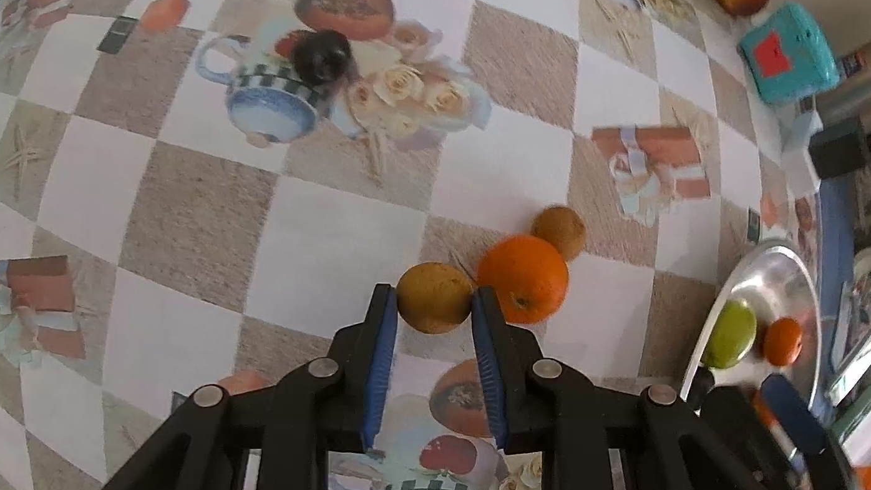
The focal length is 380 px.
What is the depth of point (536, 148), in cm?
18.5
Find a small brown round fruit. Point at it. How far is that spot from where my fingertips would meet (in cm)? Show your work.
Where the fingertips would meet: pixel (428, 294), depth ≈ 13.1 cm
Small brown round fruit: pixel (435, 291), depth ≈ 12.2 cm
Forward = object depth - fingertip depth = 12.2 - 13.1 = -0.9 cm
Right of the fingertips ≈ 0.2 cm
Down from the fingertips ≈ -0.3 cm
Total distance = √(forward² + right² + down²) = √((-0.9)² + 0.2² + (-0.3)²) = 1.0 cm
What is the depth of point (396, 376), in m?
0.149
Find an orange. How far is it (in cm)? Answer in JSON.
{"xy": [525, 268], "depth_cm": 13.8}
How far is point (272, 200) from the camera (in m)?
0.153
